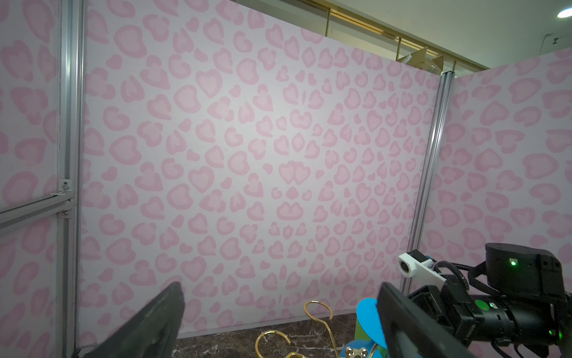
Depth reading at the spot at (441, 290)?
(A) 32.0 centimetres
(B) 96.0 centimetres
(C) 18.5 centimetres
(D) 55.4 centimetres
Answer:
(A) 32.0 centimetres
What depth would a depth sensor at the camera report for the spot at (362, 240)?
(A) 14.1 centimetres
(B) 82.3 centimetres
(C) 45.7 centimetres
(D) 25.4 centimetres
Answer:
(B) 82.3 centimetres
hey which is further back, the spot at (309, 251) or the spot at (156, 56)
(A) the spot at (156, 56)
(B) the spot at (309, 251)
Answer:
(B) the spot at (309, 251)
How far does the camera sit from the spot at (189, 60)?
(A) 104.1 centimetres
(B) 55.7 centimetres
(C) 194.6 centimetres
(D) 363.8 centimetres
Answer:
(B) 55.7 centimetres
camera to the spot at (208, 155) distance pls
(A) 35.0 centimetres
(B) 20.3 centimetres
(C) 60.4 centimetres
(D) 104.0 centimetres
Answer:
(C) 60.4 centimetres
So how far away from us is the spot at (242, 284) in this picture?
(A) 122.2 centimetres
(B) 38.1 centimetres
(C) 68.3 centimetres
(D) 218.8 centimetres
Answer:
(C) 68.3 centimetres
